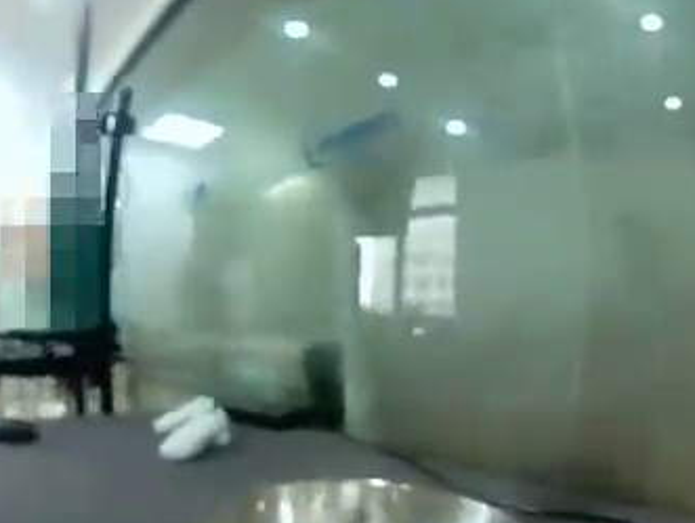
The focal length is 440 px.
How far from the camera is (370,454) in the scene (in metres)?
0.60

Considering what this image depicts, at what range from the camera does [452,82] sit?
25.50 inches

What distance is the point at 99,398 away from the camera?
87.3 cm

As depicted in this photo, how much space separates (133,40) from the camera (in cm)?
194.5

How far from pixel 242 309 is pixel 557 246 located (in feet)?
2.48

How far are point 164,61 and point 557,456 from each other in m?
1.96

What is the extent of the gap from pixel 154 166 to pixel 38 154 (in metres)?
1.52

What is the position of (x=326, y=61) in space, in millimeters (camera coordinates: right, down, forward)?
(-40, -428, 870)

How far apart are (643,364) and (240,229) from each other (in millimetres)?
913

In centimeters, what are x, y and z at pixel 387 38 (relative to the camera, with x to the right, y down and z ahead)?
(7.5, -42.1, 75.1)

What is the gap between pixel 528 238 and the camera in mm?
551

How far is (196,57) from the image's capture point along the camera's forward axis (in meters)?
1.41

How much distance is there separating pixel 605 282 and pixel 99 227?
0.99 meters

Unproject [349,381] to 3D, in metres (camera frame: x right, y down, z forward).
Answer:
(0.004, 0.215, 0.776)

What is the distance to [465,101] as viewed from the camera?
0.63 meters

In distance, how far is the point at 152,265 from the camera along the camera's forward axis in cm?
153.7

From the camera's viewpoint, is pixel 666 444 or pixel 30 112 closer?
pixel 666 444

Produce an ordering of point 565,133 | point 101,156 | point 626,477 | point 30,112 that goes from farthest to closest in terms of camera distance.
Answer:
point 30,112 → point 101,156 → point 565,133 → point 626,477

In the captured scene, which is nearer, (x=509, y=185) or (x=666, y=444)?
(x=666, y=444)

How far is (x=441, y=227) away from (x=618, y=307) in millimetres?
284

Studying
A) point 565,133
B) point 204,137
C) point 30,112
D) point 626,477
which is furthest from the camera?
point 30,112

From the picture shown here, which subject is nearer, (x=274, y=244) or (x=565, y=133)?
(x=565, y=133)

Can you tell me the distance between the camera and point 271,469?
52.7cm
